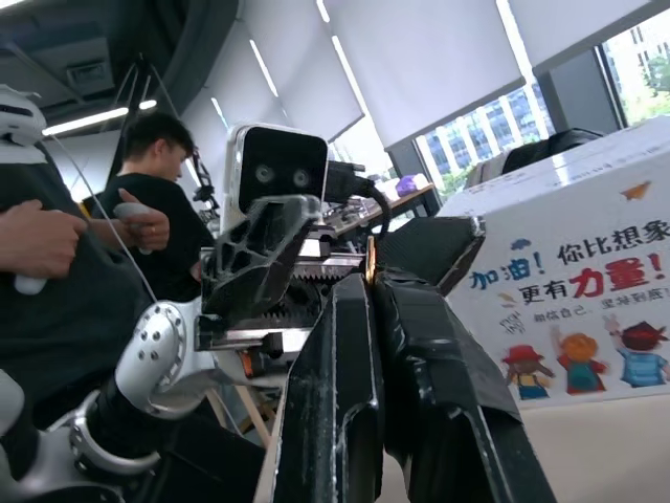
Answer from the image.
3D dist the spot at pixel (415, 322) to the spot at pixel (361, 191) - 15.5 cm
more distant: the spot at pixel (552, 265) or the spot at pixel (389, 287) - the spot at pixel (552, 265)
the spot at pixel (500, 336) z distance from camera - 27.6 cm
